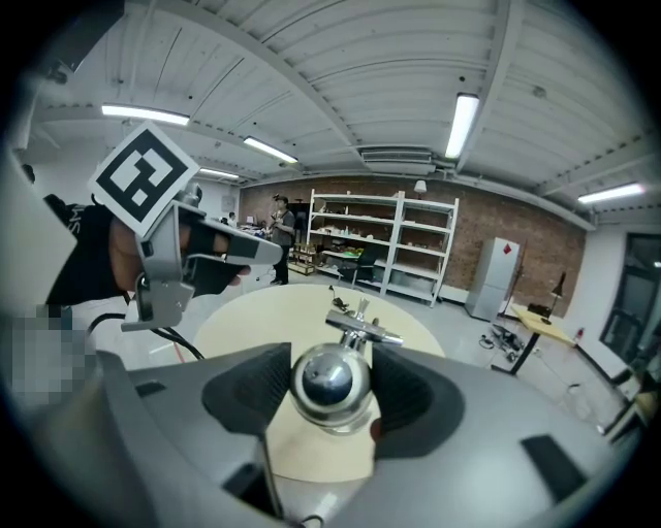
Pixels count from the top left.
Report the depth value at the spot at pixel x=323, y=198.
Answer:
The distance between the camera and the spot at pixel x=323, y=198 comes out to 3.42 m.
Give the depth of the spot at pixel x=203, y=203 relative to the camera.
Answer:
The camera is separated from the spot at pixel x=203, y=203 by 4.30 m.
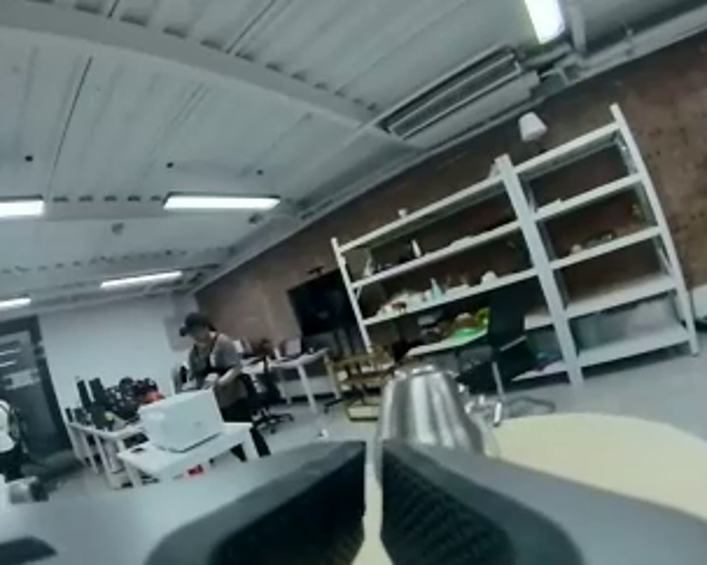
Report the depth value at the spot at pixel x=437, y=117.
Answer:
The distance between the camera and the spot at pixel x=437, y=117 comes out to 2.79 m.
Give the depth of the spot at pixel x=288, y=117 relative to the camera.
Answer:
The camera is separated from the spot at pixel x=288, y=117 by 2.64 m.
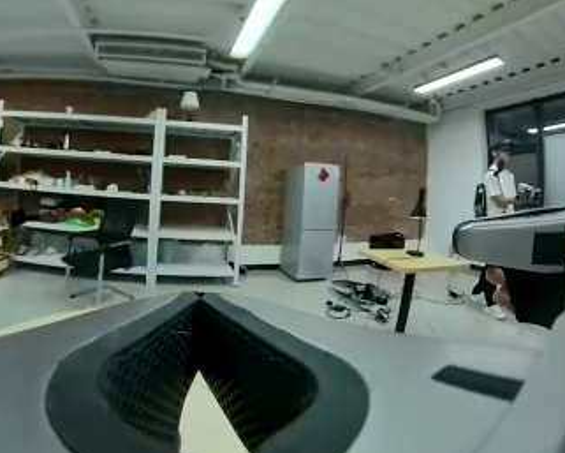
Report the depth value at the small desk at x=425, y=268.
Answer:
The distance between the camera and the small desk at x=425, y=268 comes out to 1.79 m.
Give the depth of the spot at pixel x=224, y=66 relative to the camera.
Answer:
The camera is separated from the spot at pixel x=224, y=66 by 2.79 m.
